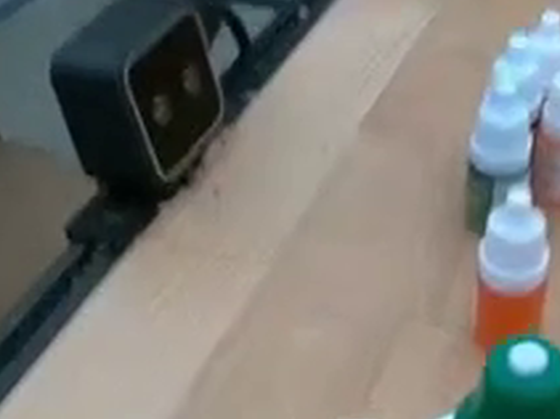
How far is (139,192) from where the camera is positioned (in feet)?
0.92

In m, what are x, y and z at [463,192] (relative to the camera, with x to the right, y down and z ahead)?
(0.060, -0.006, 0.278)

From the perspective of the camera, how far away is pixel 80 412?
22.9cm

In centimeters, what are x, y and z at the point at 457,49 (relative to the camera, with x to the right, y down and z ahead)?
(7.1, -6.3, 34.3)

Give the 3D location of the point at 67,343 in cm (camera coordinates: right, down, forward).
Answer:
(-5.8, 3.8, 24.8)

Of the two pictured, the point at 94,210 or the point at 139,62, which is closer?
the point at 139,62

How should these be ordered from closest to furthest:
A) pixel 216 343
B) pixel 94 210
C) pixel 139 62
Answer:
pixel 216 343
pixel 139 62
pixel 94 210

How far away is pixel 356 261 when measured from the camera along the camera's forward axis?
259 millimetres

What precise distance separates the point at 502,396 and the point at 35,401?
188mm

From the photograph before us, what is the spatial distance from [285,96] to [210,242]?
0.265 ft

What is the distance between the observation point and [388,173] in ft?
0.95

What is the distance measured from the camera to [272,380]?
0.23m

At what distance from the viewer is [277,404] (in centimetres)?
22.2

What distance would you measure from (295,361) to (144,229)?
0.247 ft

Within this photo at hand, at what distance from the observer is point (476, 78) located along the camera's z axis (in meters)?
0.33

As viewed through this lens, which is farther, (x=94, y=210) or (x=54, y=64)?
(x=94, y=210)

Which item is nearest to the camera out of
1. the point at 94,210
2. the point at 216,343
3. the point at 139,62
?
the point at 216,343

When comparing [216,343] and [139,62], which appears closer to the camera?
[216,343]

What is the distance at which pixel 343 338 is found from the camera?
0.777ft

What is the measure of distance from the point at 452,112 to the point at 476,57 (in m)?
0.04

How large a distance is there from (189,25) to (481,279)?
0.13 m

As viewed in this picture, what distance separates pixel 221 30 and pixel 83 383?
168 mm

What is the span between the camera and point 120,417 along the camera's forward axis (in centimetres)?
22.6
